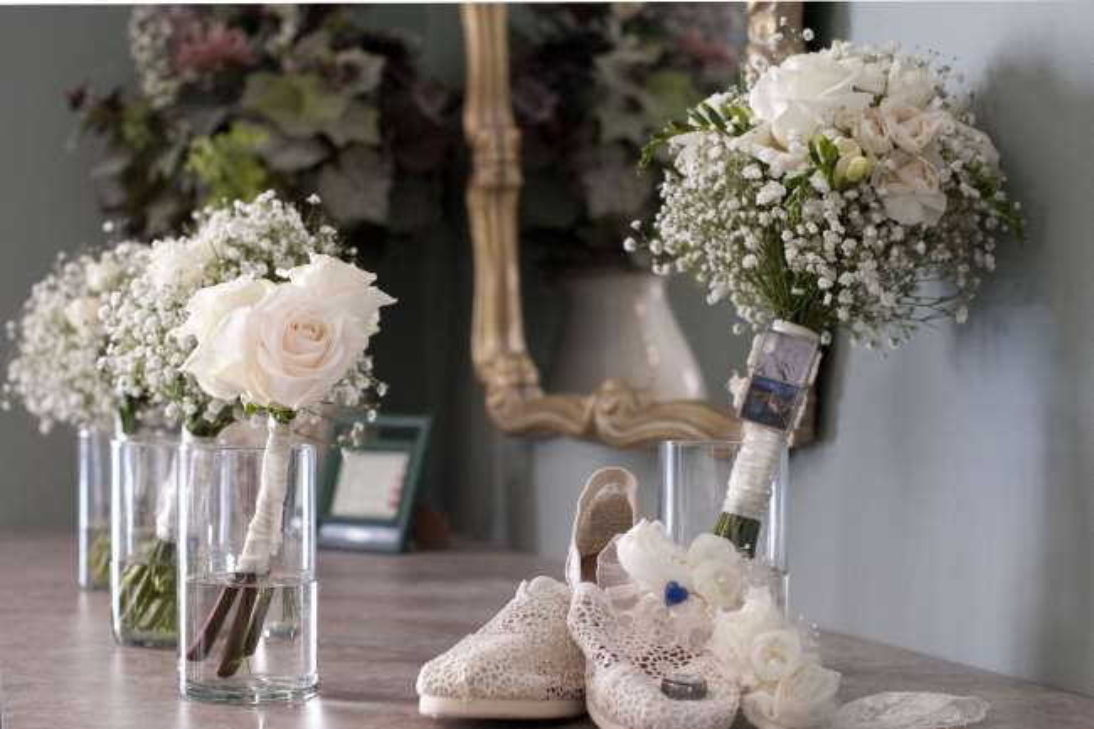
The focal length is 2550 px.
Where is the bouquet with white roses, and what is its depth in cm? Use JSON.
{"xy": [827, 224], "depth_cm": 171.3}
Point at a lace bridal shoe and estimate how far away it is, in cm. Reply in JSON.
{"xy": [532, 630], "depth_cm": 158.6}
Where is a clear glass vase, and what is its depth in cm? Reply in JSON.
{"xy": [236, 593], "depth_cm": 164.9}
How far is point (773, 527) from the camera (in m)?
1.715
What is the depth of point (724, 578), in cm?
159.3
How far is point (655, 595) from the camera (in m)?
1.596
